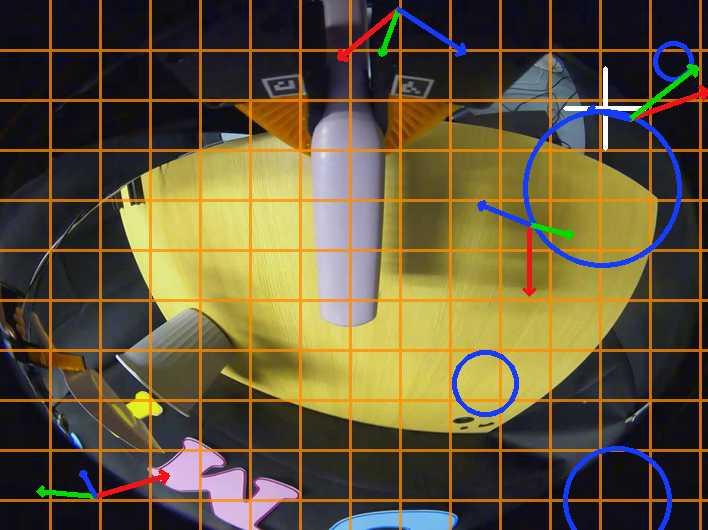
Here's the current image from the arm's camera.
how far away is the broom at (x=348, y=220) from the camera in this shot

About 11.7 cm

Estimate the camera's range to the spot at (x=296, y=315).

About 34.2 cm

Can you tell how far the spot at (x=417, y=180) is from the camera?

About 19.7 cm

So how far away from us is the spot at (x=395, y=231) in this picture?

About 23.0 cm

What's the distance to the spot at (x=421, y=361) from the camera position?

About 32.5 cm

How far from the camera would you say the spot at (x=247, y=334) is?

About 42.0 cm

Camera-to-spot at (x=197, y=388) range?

About 33.6 cm

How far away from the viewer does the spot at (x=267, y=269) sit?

About 30.8 cm

